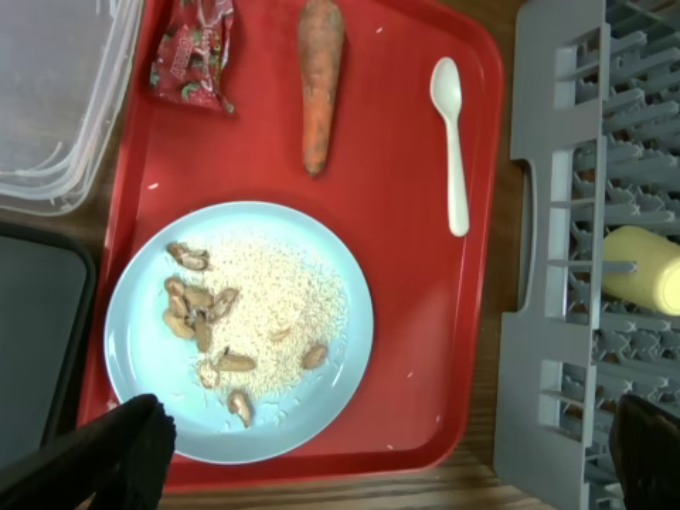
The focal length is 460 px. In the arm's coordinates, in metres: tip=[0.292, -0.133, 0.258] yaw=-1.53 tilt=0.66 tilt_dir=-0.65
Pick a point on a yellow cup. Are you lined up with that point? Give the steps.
Yellow cup: pixel (669, 282)
Going straight down, the gripper lands at: (227, 313)
Gap right in the picture ≈ 0.347 m
Gap up in the picture ≈ 0.023 m
Picture right, in the arm's axes = (cos(yaw), sin(yaw)) = (cos(-1.53), sin(-1.53)) = (0.041, -0.999)
Picture up, in the arm's axes = (-sin(yaw), cos(yaw)) = (0.999, 0.041)
Move = gap right · picture right + gap up · picture up = 0.347 · (0.041, -0.999) + 0.023 · (0.999, 0.041) = (0.037, -0.346) m
New position = tip + move = (0.292, -0.133) + (0.037, -0.346) = (0.329, -0.479) m
Distance to move = √(0.037² + (-0.346)²) = 0.348 m
Lined up (within 0.02 m)? 0.348 ≥ 0.02, so no
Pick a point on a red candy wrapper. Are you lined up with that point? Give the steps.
Red candy wrapper: pixel (187, 68)
Going straight down, the gripper lands at: (227, 313)
Gap right in the picture ≈ -0.031 m
Gap up in the picture ≈ 0.165 m
Picture right, in the arm's axes = (cos(yaw), sin(yaw)) = (cos(-1.53), sin(-1.53)) = (0.041, -0.999)
Picture up, in the arm's axes = (-sin(yaw), cos(yaw)) = (0.999, 0.041)
Move = gap right · picture right + gap up · picture up = -0.031 · (0.041, -0.999) + 0.165 · (0.999, 0.041) = (0.164, 0.038) m
New position = tip + move = (0.292, -0.133) + (0.164, 0.038) = (0.456, -0.095) m
Distance to move = √(0.164² + 0.038²) = 0.168 m
Lined up (within 0.02 m)? 0.168 ≥ 0.02, so no
